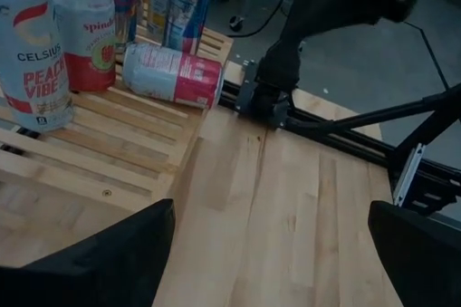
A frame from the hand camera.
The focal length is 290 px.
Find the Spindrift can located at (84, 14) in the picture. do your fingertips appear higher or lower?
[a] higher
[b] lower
b
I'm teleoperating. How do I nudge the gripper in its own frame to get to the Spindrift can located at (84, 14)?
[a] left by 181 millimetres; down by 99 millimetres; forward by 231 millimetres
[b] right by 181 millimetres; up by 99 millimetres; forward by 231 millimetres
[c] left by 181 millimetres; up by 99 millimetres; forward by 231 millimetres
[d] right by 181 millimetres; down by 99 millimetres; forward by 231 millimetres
c
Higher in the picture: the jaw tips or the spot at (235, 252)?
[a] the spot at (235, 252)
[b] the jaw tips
b
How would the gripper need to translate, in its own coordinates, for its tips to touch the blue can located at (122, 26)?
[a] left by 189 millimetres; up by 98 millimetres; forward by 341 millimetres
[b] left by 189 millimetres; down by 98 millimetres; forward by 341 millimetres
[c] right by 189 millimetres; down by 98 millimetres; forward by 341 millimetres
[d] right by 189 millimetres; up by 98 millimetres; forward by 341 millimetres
a
